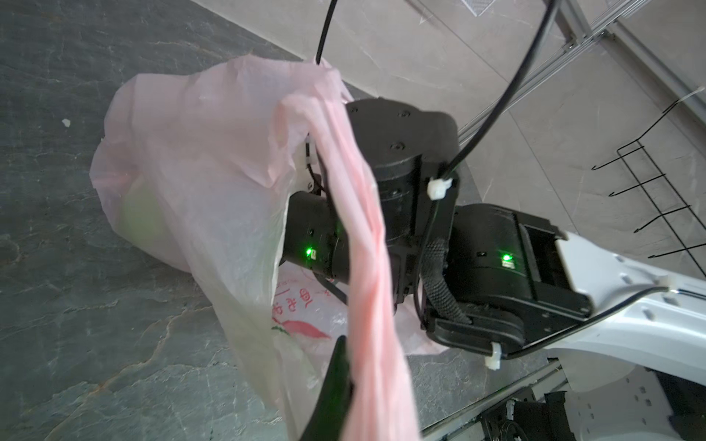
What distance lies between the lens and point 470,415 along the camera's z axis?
0.422m

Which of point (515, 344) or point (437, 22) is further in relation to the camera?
point (437, 22)

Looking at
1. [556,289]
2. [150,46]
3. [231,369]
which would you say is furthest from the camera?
[150,46]

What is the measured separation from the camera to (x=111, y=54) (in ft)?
1.118

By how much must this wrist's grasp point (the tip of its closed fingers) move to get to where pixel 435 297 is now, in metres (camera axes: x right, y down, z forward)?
(0.045, -0.007, 0.037)

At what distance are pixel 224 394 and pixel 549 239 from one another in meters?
0.321

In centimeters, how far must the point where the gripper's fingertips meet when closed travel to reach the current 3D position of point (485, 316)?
7.9

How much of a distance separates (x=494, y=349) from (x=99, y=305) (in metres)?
0.332

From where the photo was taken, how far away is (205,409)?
244 mm

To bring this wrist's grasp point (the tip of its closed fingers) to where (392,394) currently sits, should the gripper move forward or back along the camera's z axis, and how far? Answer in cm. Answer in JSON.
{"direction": "back", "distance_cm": 3.1}

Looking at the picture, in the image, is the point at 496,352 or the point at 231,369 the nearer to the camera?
the point at 496,352

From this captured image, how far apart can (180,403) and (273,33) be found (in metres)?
0.633

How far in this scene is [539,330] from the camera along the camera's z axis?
0.134m

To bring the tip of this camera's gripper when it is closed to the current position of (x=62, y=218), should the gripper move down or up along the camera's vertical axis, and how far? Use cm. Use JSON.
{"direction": "up", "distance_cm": 4.2}

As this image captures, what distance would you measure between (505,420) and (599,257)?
0.454m

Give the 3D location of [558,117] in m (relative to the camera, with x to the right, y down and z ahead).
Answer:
(0.623, -0.259, 0.745)

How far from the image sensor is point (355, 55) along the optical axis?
2.107 feet

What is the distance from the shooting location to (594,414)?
1.108 feet

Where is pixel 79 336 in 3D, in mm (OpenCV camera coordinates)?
(-243, 106, 219)

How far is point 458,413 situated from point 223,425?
370 millimetres

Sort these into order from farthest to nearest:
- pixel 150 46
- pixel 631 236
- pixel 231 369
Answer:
pixel 631 236
pixel 150 46
pixel 231 369

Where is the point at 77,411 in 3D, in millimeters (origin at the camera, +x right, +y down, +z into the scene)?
(-226, 155, 202)

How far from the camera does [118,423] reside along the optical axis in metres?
0.211

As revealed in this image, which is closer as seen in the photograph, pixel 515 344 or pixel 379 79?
pixel 515 344

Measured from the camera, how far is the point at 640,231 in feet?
1.929

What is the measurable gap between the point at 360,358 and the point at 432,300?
70mm

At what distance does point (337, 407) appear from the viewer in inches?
2.44
